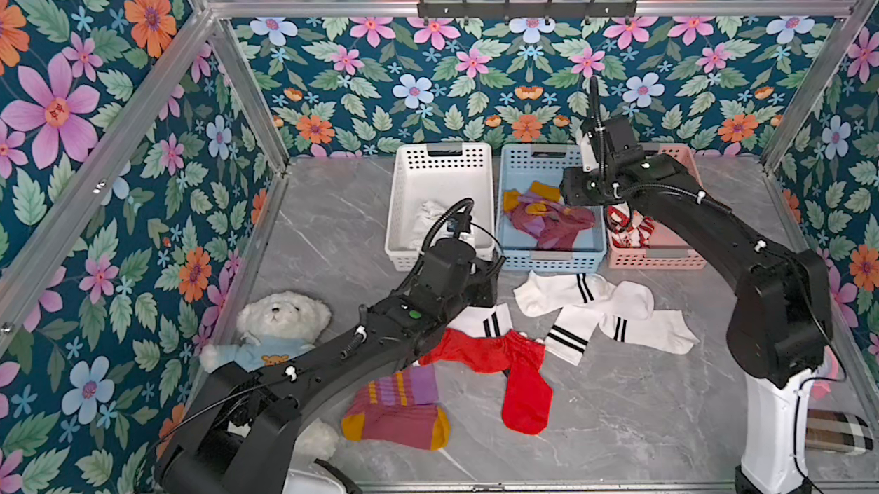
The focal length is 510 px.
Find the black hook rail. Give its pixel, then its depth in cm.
(506, 11), 93.5 cm
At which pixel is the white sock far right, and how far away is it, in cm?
(632, 319), 96.6 cm
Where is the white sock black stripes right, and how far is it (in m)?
(542, 293), 0.998 m
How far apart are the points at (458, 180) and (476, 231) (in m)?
0.147
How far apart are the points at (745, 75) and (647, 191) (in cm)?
60.0
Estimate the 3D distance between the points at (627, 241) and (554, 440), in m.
0.396
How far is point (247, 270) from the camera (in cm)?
108.9
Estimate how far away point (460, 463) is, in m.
0.812
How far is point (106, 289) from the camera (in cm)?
74.3
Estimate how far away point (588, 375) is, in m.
0.901
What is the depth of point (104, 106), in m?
0.736
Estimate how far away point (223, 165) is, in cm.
104.8
